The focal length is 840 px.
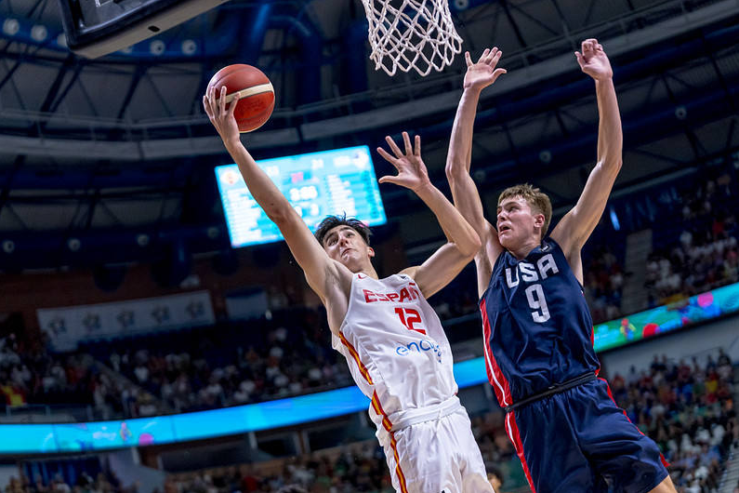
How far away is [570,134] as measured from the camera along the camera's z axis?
71.3ft

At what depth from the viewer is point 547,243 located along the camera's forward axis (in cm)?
381

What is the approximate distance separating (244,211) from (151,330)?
448 centimetres

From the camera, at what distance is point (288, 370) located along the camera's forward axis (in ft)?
62.8

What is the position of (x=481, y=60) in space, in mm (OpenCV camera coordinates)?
(557, -926, 4192)

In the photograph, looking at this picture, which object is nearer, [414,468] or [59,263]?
[414,468]

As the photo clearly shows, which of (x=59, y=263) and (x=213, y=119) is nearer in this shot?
(x=213, y=119)

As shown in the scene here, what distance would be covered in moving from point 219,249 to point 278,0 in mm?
6525

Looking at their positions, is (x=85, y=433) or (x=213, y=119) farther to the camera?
(x=85, y=433)

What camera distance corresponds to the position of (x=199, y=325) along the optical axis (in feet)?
67.0

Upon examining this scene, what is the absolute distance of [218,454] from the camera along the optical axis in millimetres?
19185

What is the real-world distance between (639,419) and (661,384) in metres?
0.97

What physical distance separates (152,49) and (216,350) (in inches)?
278

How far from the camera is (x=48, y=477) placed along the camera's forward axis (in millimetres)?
16966

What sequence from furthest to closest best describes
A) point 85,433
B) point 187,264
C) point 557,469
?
point 187,264
point 85,433
point 557,469

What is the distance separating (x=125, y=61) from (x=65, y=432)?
7.60 meters

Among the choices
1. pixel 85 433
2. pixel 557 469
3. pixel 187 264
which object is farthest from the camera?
pixel 187 264

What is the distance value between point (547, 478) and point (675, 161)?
20.0 metres

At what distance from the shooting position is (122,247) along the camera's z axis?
62.6ft

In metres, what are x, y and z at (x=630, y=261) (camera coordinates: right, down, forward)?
(6.37, 0.37, 20.47)

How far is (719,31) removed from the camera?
1842 cm

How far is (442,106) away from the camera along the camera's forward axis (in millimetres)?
18658

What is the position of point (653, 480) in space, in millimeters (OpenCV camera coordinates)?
(1076, 888, 3185)
